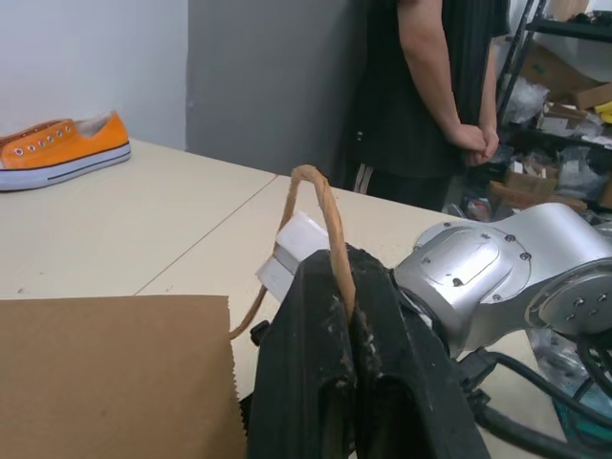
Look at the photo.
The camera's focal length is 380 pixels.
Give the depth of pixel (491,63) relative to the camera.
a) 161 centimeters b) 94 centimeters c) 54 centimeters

b

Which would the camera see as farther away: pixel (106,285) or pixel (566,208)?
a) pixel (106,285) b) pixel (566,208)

a

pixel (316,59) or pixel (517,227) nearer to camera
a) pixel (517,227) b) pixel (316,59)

a

